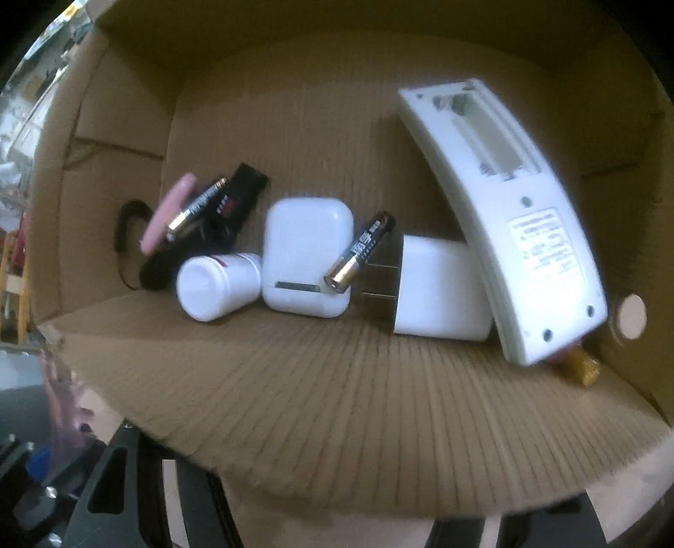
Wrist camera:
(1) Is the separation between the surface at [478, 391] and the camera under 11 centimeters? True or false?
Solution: True
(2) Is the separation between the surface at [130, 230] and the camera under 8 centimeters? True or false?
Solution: False
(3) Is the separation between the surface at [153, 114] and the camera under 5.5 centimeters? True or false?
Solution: False
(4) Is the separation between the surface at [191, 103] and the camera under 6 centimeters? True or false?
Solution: False
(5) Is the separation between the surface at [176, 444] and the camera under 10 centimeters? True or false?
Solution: True
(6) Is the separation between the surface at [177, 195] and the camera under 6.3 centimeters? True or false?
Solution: False
